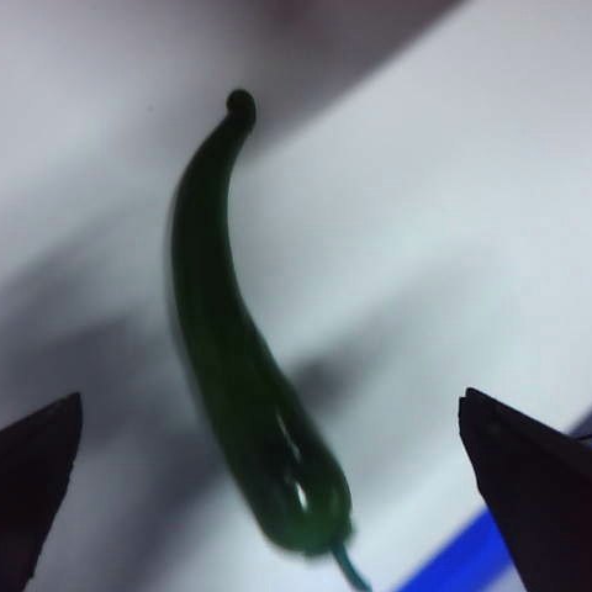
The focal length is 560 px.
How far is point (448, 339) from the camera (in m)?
0.228
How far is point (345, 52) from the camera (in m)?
0.238
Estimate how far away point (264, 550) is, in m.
0.210
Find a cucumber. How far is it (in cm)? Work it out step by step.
Location: (241, 358)
Edges: (198, 147), (298, 553)
Apparent span = √((298 − 198)² + (553 − 147)²) = 418 px
Actual span ≈ 14.6 cm
Distance from the camera = focal length × actual span ÷ apparent span = 560 × 14.6 ÷ 418 = 19.6 cm
